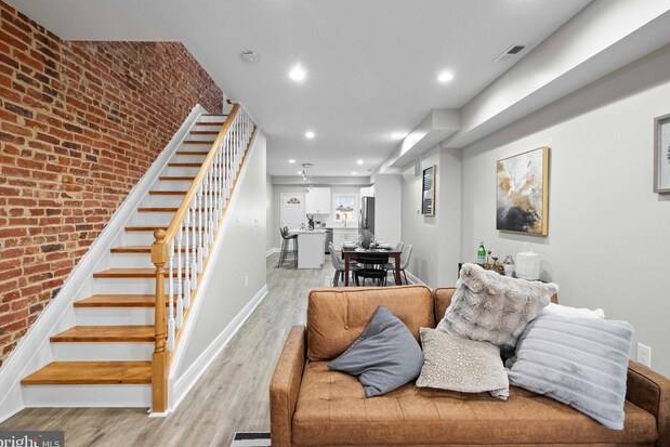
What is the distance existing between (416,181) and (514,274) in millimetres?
3588

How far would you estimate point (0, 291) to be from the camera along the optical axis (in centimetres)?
200

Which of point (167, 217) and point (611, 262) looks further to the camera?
point (167, 217)

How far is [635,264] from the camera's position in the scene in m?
2.02

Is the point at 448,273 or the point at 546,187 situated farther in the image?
the point at 448,273

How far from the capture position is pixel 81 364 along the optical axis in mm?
2342

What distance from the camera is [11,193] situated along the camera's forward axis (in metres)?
2.08

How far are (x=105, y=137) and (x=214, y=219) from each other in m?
1.22

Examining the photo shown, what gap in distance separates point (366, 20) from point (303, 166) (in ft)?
21.3

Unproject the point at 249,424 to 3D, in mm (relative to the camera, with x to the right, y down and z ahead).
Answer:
(-529, 1247, 1991)

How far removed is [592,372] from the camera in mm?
1396

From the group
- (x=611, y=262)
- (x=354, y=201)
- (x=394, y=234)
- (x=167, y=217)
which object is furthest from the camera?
(x=354, y=201)

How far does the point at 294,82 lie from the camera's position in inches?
129

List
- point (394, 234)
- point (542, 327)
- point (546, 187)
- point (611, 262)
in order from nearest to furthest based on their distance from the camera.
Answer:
1. point (542, 327)
2. point (611, 262)
3. point (546, 187)
4. point (394, 234)

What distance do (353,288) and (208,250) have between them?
1.63 meters

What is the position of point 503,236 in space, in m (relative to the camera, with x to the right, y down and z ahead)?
(1.88, 0.14, 3.57)

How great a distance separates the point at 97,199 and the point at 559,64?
391cm

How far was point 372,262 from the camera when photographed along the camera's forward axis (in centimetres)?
561

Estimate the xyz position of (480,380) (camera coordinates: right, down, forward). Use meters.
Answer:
(0.67, 0.73, 1.49)

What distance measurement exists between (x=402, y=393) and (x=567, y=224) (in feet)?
6.81

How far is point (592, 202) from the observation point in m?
2.36

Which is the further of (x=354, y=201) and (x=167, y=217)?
(x=354, y=201)

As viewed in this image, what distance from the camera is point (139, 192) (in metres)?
3.53
